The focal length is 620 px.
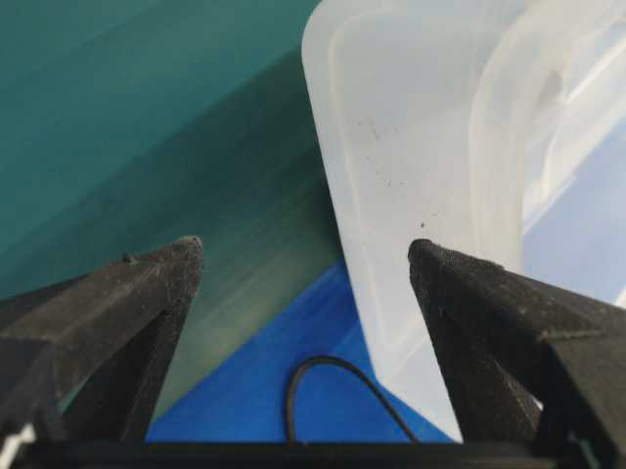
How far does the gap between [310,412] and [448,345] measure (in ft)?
0.625

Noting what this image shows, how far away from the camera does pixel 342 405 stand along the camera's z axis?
321mm

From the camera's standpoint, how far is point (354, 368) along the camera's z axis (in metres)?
0.329

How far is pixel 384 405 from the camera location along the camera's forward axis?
0.319 metres

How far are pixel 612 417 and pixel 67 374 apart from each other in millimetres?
80

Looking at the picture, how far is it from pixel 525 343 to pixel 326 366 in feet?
0.783

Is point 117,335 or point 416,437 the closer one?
point 117,335

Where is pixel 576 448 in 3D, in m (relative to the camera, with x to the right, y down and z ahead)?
(0.038, 0.030, 0.085)

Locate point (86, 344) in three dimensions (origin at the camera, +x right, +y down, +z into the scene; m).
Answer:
(-0.034, 0.018, 0.100)

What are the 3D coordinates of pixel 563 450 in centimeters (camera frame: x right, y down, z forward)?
(3.6, 3.1, 8.7)

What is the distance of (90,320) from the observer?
10.2 centimetres

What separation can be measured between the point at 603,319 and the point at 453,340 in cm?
4.3

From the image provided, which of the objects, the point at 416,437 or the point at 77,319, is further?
the point at 416,437

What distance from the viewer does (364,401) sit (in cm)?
32.3

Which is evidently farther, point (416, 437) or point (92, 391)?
point (416, 437)

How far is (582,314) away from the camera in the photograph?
10.3cm

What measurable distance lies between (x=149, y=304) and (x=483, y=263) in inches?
2.84

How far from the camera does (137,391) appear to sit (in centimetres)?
13.0

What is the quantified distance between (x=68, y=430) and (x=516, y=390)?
0.286ft

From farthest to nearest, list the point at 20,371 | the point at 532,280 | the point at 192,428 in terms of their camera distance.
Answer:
1. the point at 192,428
2. the point at 532,280
3. the point at 20,371

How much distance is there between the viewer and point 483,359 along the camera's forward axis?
0.443 feet

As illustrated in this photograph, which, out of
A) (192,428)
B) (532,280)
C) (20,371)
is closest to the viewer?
(20,371)

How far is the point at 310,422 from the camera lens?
1.034 feet
